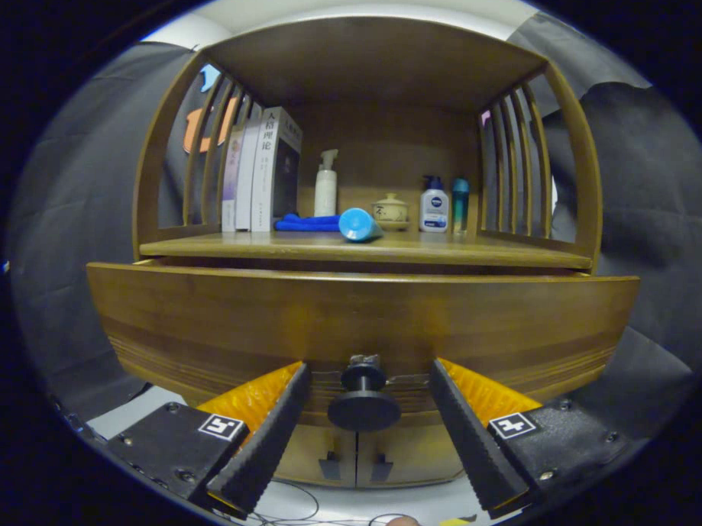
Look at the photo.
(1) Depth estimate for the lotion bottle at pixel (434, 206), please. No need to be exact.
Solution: 479mm.
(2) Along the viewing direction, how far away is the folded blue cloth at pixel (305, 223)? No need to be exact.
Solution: 401mm.
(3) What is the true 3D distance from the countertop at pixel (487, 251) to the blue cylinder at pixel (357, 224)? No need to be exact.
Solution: 120mm.
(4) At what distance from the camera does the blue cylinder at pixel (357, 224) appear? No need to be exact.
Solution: 216mm.
